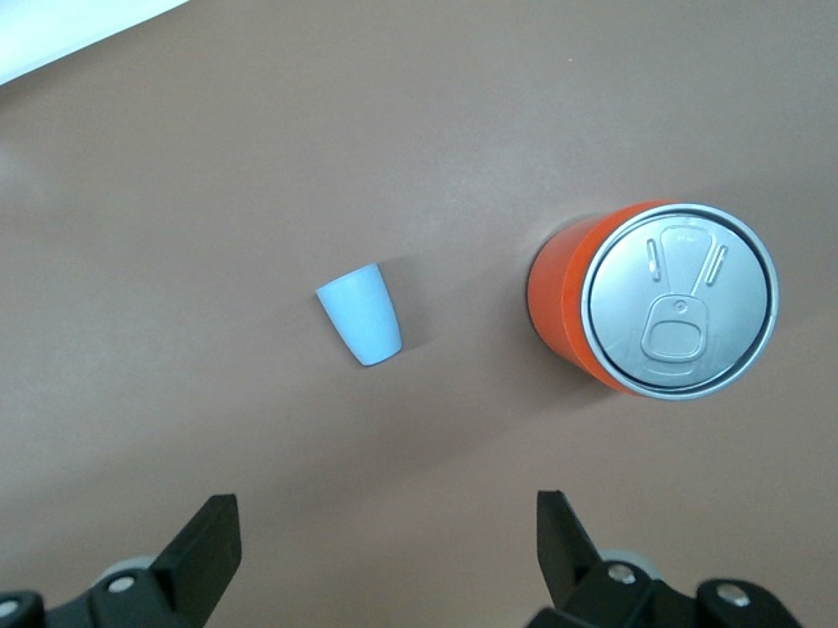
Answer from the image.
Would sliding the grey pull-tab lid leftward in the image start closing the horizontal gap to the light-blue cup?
Yes.
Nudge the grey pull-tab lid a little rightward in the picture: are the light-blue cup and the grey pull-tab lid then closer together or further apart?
Further apart.
